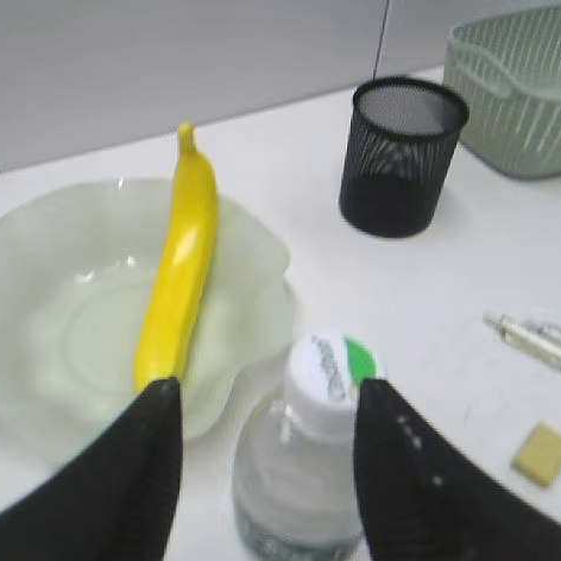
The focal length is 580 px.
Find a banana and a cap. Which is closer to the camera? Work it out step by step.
Banana: pixel (187, 256), depth ≈ 37.9 cm
Cap: pixel (329, 365), depth ≈ 18.1 cm
Compare the depths: 18.1 < 37.9
Answer: cap
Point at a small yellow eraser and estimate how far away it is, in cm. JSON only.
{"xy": [546, 451], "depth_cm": 32.9}
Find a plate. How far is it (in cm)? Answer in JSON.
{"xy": [42, 303], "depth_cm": 39.6}
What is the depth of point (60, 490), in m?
0.08
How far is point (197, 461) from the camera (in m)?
0.33
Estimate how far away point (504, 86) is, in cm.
46.5
